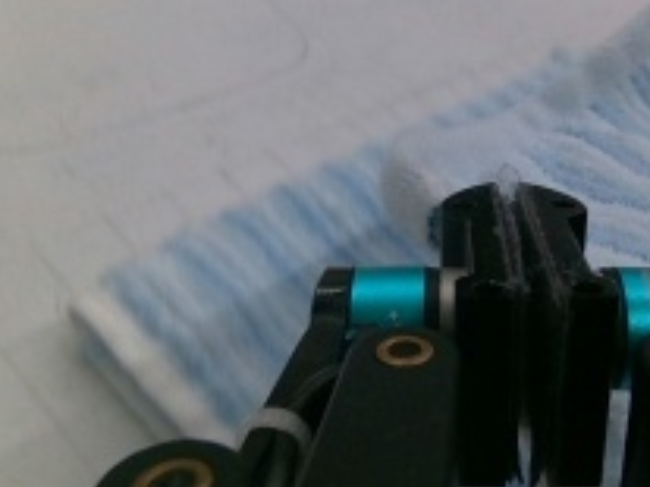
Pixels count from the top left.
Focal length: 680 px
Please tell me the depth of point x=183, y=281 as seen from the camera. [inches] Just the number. 7.7
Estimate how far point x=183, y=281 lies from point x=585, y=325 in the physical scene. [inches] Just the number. 5.4
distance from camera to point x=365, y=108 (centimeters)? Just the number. 26.8
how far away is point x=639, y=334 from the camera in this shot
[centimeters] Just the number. 7.6
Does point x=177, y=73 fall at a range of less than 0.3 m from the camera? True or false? True
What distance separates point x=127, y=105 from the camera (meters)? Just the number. 0.237
